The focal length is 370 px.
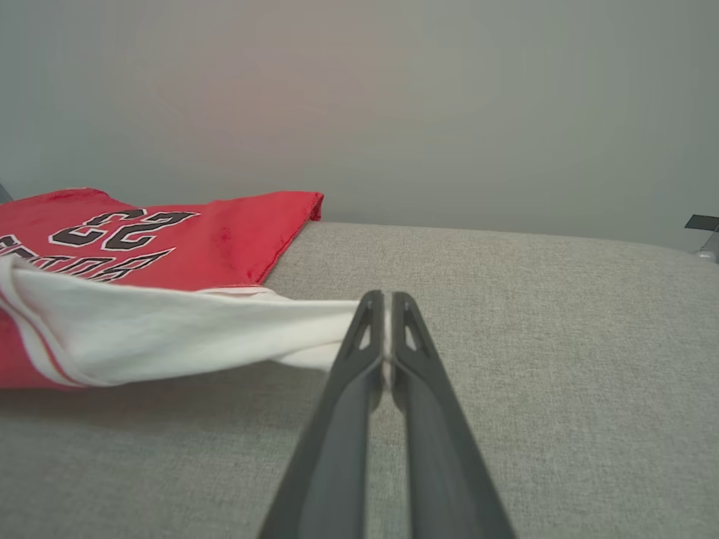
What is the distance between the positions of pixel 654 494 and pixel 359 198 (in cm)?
43.1

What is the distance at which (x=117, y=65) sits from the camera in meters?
0.457

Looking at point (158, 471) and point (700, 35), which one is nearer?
point (158, 471)

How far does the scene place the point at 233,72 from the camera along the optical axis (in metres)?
0.429

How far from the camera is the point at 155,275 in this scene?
0.255 m

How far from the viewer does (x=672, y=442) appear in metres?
0.174

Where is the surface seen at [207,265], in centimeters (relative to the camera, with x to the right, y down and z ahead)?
(-10.6, -0.3, 26.2)

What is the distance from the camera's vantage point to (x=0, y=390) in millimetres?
202

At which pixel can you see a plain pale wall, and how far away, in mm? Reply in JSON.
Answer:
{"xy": [420, 96], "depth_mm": 399}

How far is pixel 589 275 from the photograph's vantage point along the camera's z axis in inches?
10.43

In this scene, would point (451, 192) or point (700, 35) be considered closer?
point (700, 35)

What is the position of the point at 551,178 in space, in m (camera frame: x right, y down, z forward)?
(0.231, -0.109, 0.428)

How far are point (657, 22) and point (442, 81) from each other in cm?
19.5

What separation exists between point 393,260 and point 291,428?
143 mm

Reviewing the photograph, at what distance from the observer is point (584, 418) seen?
0.602ft

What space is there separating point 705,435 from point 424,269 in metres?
0.183

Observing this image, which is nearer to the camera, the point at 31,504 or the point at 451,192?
the point at 31,504

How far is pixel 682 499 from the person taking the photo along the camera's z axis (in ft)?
0.510
